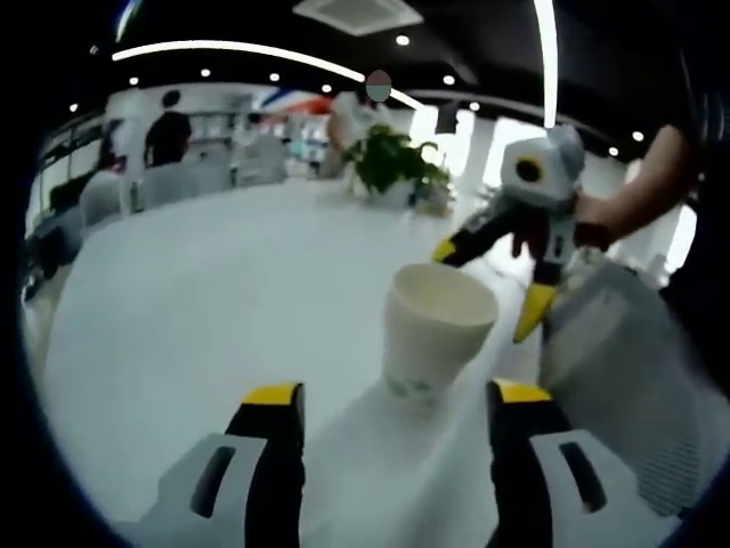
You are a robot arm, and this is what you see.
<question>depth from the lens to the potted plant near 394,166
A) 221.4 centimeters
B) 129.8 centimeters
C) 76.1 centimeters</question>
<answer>C</answer>
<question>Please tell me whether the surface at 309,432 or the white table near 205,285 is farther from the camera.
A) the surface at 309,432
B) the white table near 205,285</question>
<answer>B</answer>
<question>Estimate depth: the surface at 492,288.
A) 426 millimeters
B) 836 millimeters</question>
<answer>A</answer>
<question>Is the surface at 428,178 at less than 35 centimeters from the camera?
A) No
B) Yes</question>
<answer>A</answer>
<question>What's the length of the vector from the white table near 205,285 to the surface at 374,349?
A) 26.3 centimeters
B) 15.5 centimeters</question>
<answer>A</answer>
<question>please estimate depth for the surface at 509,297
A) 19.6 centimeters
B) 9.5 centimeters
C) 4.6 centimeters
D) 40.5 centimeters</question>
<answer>D</answer>
